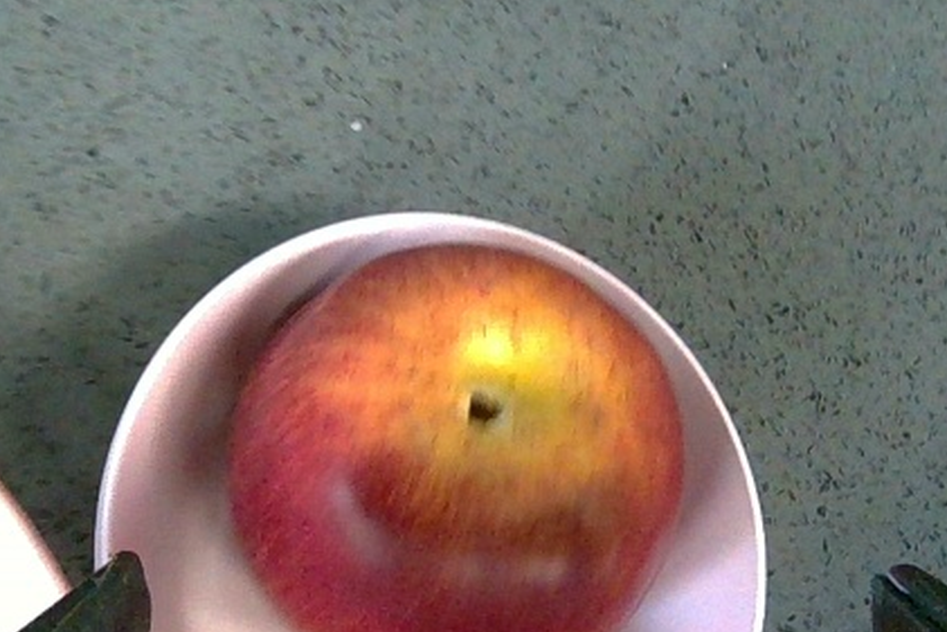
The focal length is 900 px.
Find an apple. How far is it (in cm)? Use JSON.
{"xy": [455, 446], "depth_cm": 13.3}
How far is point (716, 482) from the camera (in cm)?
16.4
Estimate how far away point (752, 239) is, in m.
0.243
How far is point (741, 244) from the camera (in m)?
0.241
